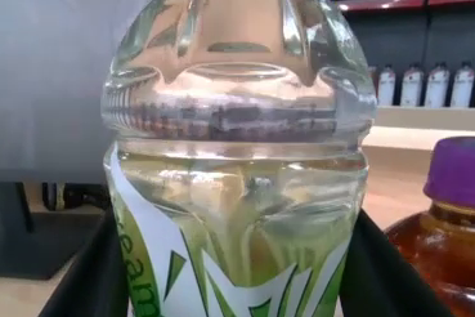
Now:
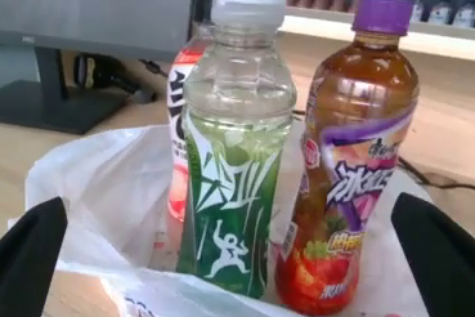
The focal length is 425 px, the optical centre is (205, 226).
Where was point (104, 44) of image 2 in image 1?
[67, 172]
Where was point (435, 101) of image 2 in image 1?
hidden
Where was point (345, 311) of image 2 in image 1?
out of view
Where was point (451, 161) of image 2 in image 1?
out of view
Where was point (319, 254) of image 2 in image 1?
out of view
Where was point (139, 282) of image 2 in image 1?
out of view
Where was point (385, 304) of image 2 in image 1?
out of view
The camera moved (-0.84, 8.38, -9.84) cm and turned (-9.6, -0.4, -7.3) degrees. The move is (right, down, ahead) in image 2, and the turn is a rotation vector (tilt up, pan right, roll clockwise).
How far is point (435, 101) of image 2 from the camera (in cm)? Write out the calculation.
Match in image 1: hidden, so can't triangulate
Depth by eye ~ 52.6 cm
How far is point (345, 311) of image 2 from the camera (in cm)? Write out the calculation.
Match in image 1: out of view, so can't triangulate
Depth by eye ~ 30.4 cm
